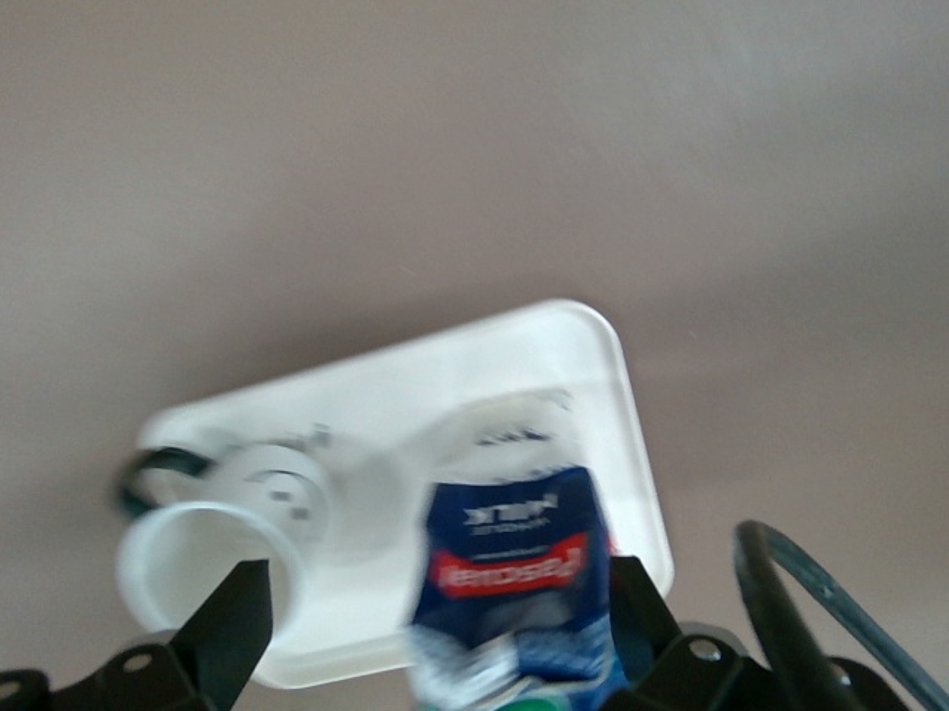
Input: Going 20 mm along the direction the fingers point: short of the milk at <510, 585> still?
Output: yep
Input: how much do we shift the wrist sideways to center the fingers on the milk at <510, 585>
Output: right by 2.3 cm
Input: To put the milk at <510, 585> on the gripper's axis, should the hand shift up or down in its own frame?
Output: down
